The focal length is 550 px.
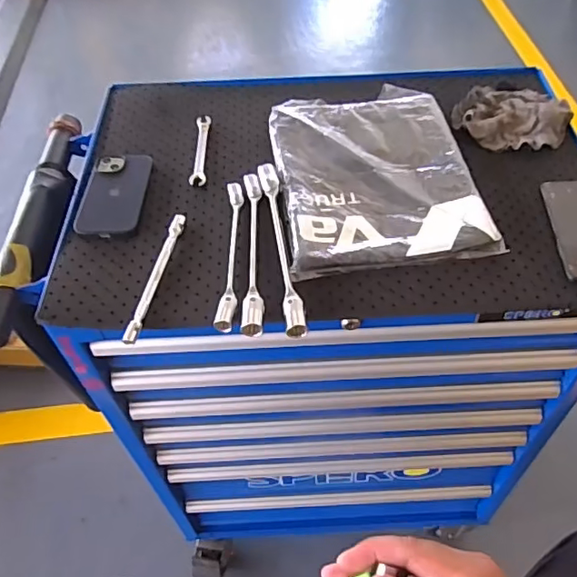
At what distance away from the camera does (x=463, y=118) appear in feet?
2.59

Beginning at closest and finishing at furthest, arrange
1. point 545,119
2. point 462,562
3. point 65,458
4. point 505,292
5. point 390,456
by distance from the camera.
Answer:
point 462,562
point 505,292
point 545,119
point 390,456
point 65,458

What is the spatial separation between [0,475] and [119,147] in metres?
1.15

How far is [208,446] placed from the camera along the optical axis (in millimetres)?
916

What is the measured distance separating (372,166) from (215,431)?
47.7 cm

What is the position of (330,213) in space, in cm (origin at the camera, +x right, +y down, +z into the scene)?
(5.1, -8.9, 67.5)

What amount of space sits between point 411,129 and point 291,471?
620 mm

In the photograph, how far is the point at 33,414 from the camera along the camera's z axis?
1.58m

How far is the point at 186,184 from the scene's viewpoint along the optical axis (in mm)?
747

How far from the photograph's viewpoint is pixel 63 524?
1.42m

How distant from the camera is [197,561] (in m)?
1.21

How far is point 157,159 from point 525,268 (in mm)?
499

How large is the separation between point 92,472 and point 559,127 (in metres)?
1.37

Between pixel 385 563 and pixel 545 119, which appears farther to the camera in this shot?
pixel 545 119

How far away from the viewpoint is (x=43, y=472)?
1492mm

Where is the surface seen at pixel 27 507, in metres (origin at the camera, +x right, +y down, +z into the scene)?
(-0.687, 0.579, 1.447)

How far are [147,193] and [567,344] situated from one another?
575mm

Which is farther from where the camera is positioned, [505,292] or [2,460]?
[2,460]

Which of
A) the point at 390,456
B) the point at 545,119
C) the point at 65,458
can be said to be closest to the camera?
the point at 545,119

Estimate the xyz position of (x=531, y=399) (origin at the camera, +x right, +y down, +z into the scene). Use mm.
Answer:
(367, 167, 808)

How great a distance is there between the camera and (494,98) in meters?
0.82

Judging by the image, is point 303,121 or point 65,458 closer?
point 303,121

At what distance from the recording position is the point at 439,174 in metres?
0.71
